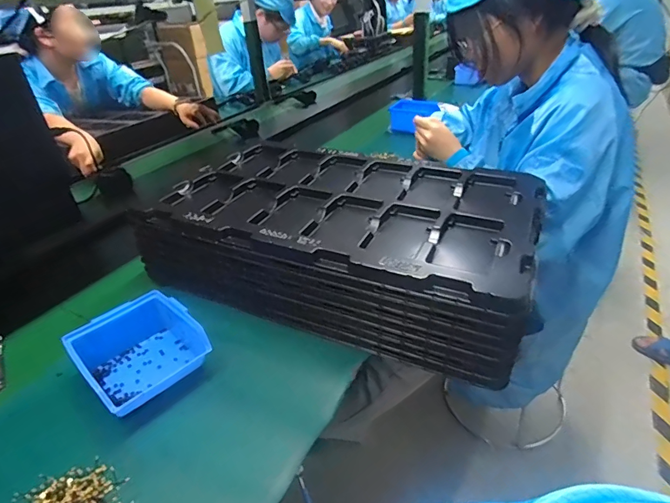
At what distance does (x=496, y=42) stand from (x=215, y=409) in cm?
73.8

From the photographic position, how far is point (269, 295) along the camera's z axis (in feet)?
1.877

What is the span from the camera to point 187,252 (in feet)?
2.004

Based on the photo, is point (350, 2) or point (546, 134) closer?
point (546, 134)

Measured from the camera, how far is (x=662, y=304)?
1513 millimetres

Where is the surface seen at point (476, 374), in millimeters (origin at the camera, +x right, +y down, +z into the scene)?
(164, 141, 481)

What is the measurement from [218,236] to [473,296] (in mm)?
334

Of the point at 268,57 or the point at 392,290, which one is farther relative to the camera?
the point at 268,57

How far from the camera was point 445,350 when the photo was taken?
48.3 cm

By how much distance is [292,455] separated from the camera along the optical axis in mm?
422

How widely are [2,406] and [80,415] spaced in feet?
0.353

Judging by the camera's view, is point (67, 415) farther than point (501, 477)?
No

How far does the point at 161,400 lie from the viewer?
491mm

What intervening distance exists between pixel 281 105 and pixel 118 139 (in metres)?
0.699

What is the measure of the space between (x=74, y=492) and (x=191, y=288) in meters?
0.315

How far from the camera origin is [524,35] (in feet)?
2.359

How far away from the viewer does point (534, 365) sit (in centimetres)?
97.9

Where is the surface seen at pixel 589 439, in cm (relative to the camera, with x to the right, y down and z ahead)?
(68.9, 51.0, 112.9)

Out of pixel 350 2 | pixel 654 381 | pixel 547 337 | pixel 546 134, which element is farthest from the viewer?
pixel 350 2

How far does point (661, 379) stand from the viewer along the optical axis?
1.259 m

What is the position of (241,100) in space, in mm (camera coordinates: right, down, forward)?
(-386, -619, 1714)

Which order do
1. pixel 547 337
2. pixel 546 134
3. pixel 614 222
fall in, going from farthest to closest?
pixel 547 337, pixel 614 222, pixel 546 134

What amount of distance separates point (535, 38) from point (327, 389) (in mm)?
679
